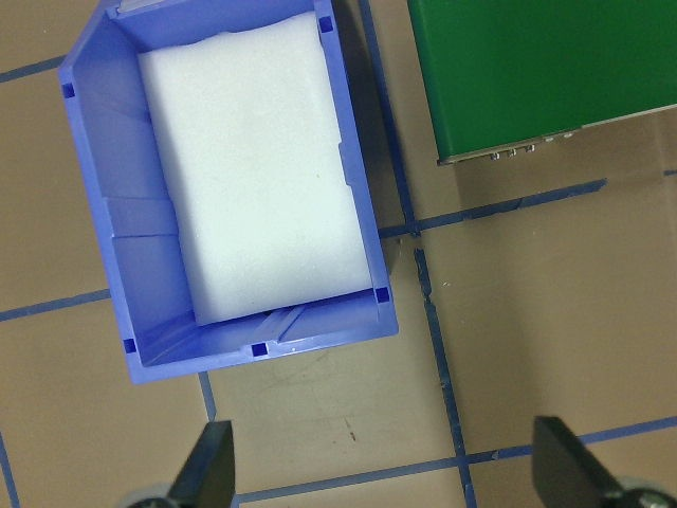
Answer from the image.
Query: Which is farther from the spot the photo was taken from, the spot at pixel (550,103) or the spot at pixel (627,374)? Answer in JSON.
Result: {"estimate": "spot at pixel (627,374)"}
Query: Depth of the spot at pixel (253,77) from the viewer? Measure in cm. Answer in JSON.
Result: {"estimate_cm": 43.7}
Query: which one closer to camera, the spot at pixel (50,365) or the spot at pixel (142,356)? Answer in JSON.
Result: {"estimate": "spot at pixel (142,356)"}
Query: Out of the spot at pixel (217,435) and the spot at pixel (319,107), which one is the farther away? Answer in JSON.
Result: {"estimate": "spot at pixel (319,107)"}
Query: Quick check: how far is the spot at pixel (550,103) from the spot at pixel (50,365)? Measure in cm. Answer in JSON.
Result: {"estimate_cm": 54.3}
